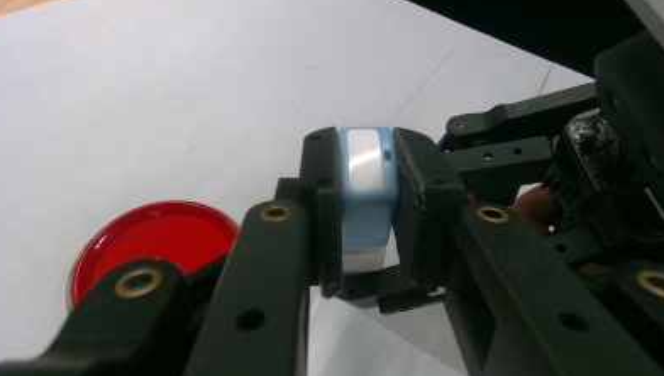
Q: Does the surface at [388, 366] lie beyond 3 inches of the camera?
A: Yes
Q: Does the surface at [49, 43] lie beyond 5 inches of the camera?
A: Yes
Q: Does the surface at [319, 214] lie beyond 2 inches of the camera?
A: Yes
